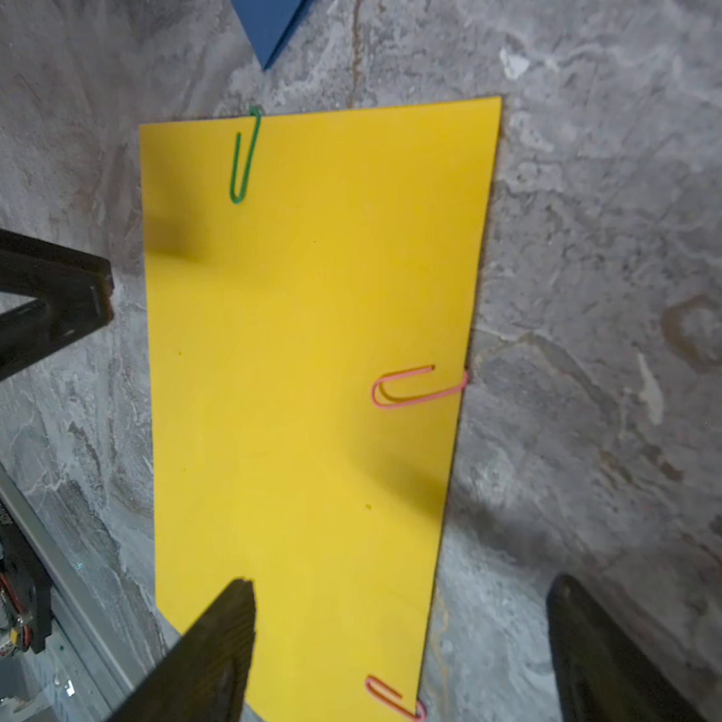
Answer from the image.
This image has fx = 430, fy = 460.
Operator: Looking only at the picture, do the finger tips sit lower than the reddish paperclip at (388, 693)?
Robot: No.
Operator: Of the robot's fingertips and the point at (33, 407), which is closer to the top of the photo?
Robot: The point at (33, 407) is nearer the top of the photo than the robot's fingertips.
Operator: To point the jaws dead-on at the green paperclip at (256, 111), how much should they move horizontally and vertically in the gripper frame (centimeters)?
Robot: Move 4.9 cm left and 9.2 cm up.
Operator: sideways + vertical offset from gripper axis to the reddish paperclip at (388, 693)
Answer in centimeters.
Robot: You'd move 0.6 cm left and 6.3 cm down.
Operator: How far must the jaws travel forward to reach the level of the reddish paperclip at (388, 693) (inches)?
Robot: 0.6 in forward.
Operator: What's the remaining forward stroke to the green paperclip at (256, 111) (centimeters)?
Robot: Approx. 9.4 cm.
